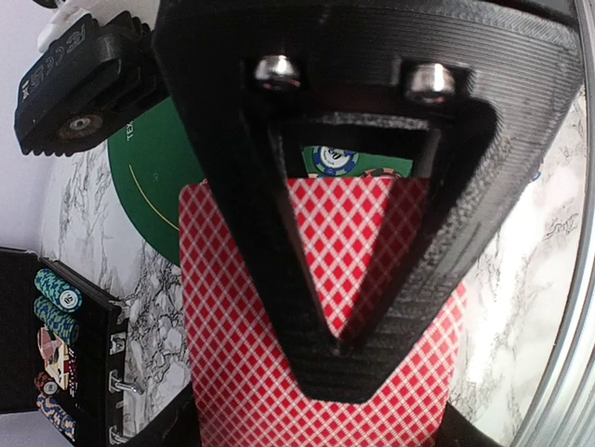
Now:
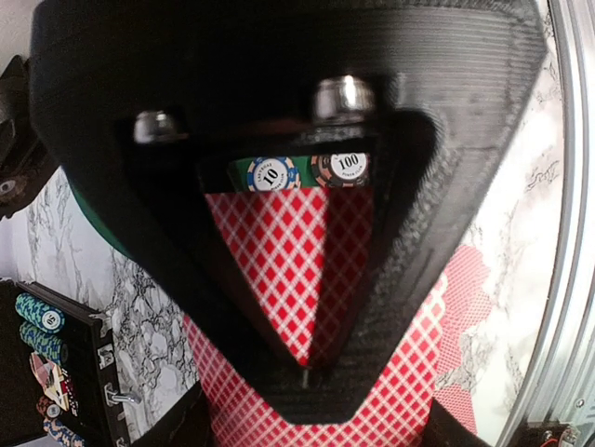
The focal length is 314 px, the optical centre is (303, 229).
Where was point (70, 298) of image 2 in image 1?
[91, 282]
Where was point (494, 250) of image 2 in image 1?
[508, 291]
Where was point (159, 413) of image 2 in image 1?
[158, 408]
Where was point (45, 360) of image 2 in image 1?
[53, 337]
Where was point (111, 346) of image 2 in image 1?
[124, 335]
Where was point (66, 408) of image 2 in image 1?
[64, 387]
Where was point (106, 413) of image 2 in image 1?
[106, 398]
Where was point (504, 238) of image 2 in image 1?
[519, 282]
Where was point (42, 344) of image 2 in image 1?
[54, 320]
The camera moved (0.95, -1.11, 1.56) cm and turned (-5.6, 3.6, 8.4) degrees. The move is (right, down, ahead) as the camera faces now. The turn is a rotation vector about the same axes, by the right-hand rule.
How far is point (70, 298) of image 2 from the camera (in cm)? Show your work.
Same point in image 1: (91, 282)
Lens distortion: too large to triangulate
Depth by eye ~ 33.1 cm
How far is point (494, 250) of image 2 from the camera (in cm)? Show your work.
Same point in image 1: (508, 291)
Lens distortion: too large to triangulate
Depth by eye ~ 21.6 cm
